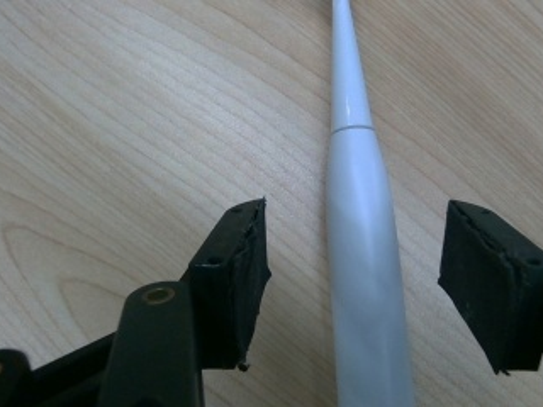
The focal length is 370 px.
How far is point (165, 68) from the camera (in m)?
0.147
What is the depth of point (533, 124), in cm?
15.7
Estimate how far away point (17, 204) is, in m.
0.134
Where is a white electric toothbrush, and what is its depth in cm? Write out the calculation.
Position in the image: (358, 255)
Endpoints: (327, 206), (390, 202)
Size in pixels = √((390 - 327)² + (206 - 202)²) = 63 px
Real size ≈ 2.1 cm
Distance from the camera = focal length × real size / size in pixels = 370 × 2.1 / 63 = 12.3 cm
